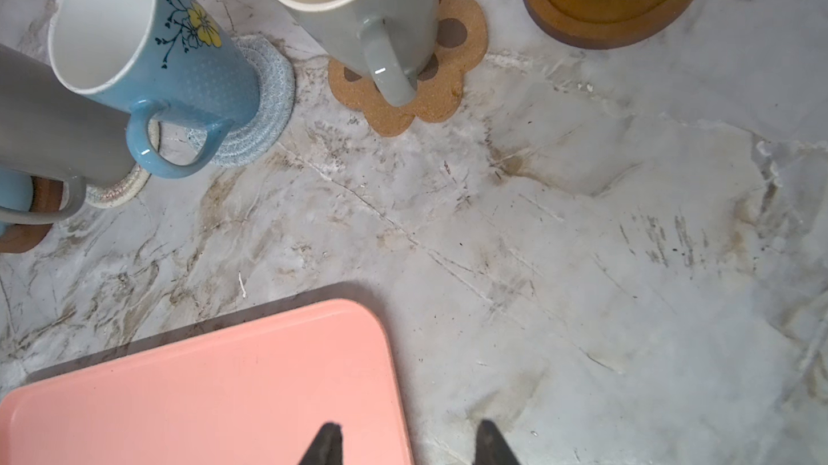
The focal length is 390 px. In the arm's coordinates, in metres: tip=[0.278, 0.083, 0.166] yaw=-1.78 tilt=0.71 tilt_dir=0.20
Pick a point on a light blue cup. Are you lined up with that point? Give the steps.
Light blue cup: pixel (140, 51)
Going straight down, the gripper lands at: (485, 352)
Error right in the image ≈ -0.159 m
Error up in the image ≈ 0.152 m
Image right, in the arm's axes = (cos(yaw), sin(yaw)) = (cos(-1.78), sin(-1.78)) = (-0.208, -0.978)
Image up, in the arm's axes = (-sin(yaw), cos(yaw)) = (0.978, -0.208)
Move = error right × image right + error up × image up = -0.159 × (-0.208, -0.978) + 0.152 × (0.978, -0.208) = (0.182, 0.124) m
Goal = tip + move = (0.278, 0.083) + (0.182, 0.124) = (0.460, 0.207) m
Distance to move = √(0.182² + 0.124²) = 0.220 m
Lined up (within 0.02 m)? 0.220 ≥ 0.02, so no
